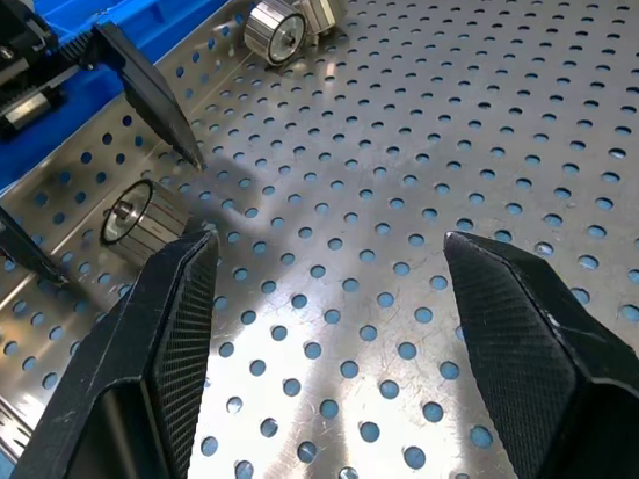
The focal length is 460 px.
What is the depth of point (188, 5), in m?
0.287
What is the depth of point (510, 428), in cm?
7.5
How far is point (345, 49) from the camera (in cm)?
29.8
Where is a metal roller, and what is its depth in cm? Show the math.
Position in the image: (146, 218)
Edges: (114, 251), (171, 194)
Apparent span = √((171 − 114)² + (251 − 194)²) = 81 px
True span ≈ 3.7 cm
Distance from the camera = focal length × true span / apparent span = 460 × 3.7 / 81 = 21.0 cm
